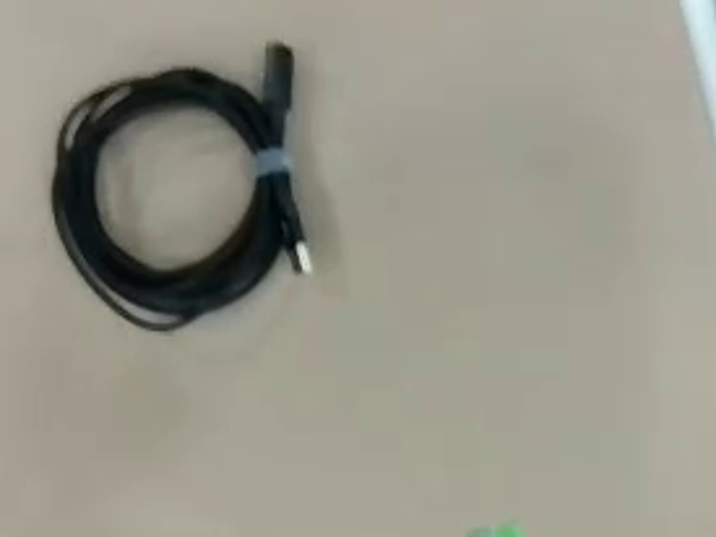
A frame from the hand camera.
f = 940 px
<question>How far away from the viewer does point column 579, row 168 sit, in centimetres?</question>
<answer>Point column 579, row 168 sits about 46.0 centimetres away.</answer>
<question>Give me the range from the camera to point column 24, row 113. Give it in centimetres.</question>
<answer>Point column 24, row 113 sits about 48.6 centimetres away.</answer>
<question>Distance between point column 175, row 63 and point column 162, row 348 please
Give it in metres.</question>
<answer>About 0.149 metres apart.</answer>
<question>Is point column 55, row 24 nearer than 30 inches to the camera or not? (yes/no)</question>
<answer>yes</answer>
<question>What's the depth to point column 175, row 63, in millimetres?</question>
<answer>Looks like 482 millimetres.</answer>
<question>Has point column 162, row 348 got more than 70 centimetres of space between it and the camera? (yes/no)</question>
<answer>no</answer>
